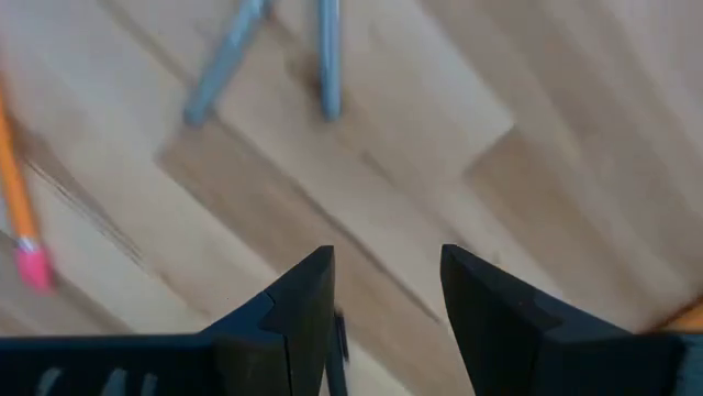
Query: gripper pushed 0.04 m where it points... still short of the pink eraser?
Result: Yes
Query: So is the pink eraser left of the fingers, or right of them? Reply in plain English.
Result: For alignment with the pink eraser, the direction of travel is left.
